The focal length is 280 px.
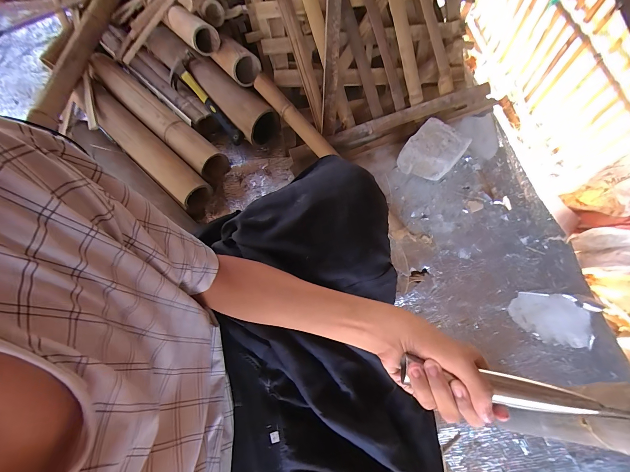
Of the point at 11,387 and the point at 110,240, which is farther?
the point at 110,240

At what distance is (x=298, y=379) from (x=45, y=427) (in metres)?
0.291

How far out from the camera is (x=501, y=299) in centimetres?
60.7

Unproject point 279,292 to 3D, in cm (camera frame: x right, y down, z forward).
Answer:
(-4.7, 7.5, 37.1)

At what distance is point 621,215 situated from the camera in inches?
37.22

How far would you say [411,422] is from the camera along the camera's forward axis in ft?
1.505

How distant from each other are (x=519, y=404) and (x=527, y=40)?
1930 mm

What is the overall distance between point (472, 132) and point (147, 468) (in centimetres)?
91.1

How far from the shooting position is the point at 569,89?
129.1 centimetres

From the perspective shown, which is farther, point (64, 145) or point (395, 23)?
point (395, 23)

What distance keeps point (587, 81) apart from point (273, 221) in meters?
1.575

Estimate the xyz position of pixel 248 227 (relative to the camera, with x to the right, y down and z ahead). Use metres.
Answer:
(-0.112, -0.014, 0.473)

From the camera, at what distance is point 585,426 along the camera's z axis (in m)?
0.342

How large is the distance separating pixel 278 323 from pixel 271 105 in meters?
0.535

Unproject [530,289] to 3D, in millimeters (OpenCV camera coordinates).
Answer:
(470, 117, 610)

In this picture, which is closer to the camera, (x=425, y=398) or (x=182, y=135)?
(x=425, y=398)

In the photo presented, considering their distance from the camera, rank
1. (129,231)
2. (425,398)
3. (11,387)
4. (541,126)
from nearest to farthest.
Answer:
(11,387) < (129,231) < (425,398) < (541,126)

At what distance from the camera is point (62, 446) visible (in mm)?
174

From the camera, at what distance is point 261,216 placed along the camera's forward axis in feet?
1.590

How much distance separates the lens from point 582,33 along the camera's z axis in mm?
1152

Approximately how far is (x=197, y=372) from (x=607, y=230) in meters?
1.290

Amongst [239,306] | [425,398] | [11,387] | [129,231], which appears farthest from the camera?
[239,306]

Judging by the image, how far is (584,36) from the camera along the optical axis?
1.144 metres
